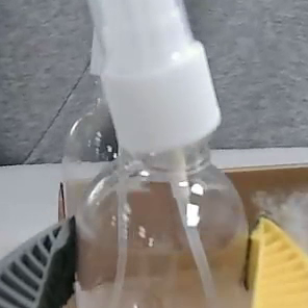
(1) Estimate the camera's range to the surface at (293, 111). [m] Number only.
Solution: 0.325
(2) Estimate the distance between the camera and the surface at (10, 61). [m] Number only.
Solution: 0.286
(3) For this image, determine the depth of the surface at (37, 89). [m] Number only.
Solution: 0.295
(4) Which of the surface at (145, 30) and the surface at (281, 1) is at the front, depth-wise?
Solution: surface at (145, 30)
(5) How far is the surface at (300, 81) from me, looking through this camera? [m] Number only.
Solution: 0.313
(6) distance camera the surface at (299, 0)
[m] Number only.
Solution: 0.281
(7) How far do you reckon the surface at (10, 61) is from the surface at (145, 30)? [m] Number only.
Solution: 0.215
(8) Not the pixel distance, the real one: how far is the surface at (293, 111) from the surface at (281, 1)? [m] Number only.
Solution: 0.079
